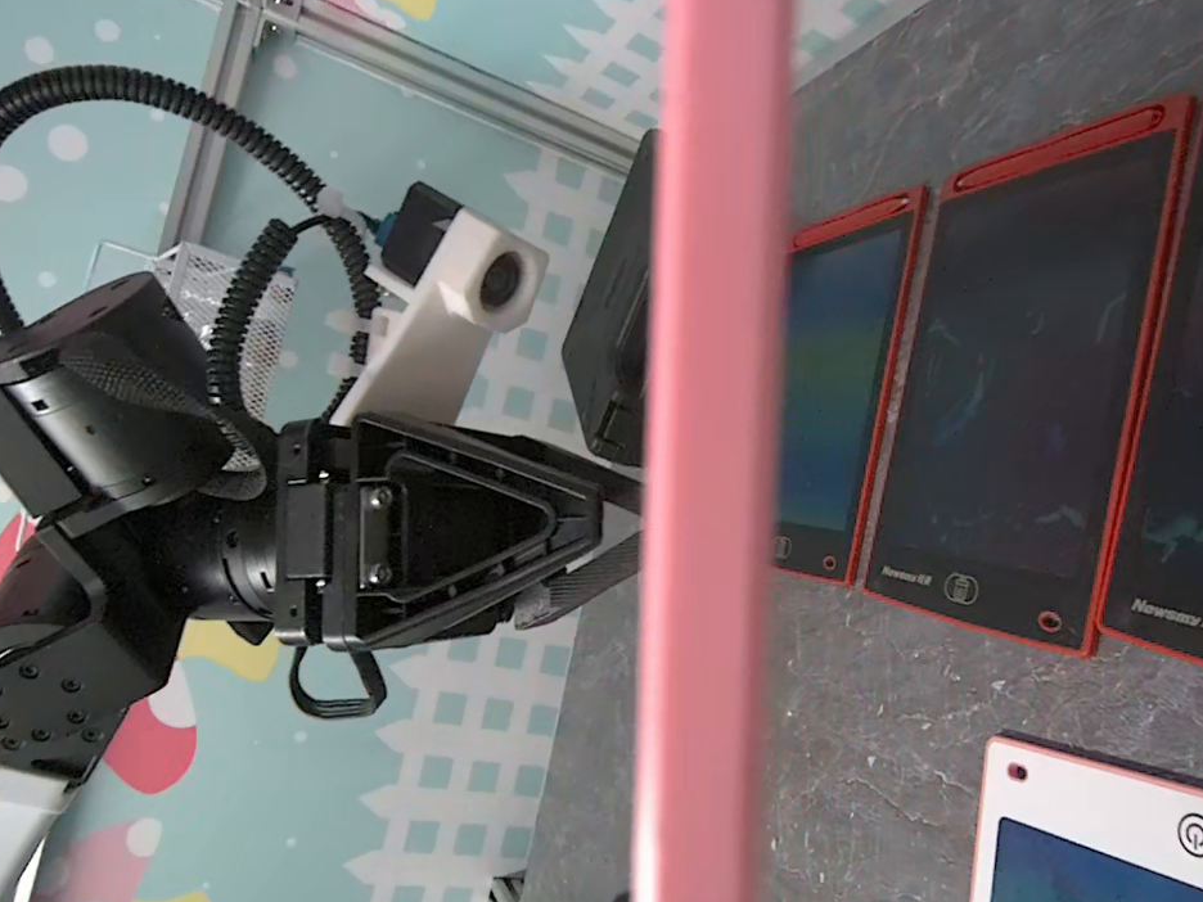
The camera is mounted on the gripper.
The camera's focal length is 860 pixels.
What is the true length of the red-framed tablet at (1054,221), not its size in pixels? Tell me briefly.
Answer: Around 0.225 metres, longest side.
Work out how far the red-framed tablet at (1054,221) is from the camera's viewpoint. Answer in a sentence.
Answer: The red-framed tablet at (1054,221) sits about 0.408 metres away.
